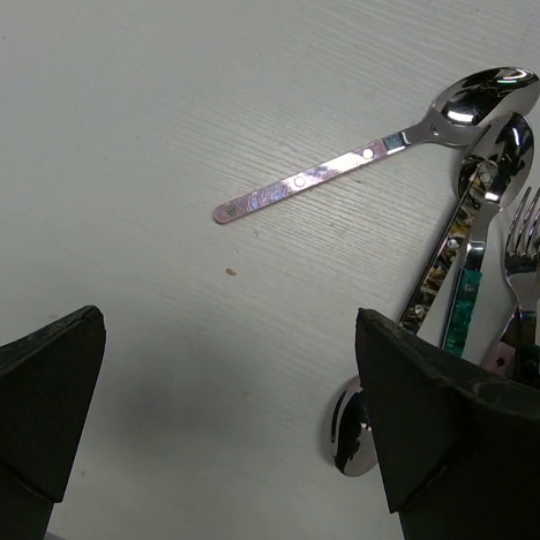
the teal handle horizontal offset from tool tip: right by 14.5 cm
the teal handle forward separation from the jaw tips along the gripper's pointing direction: 9.0 cm
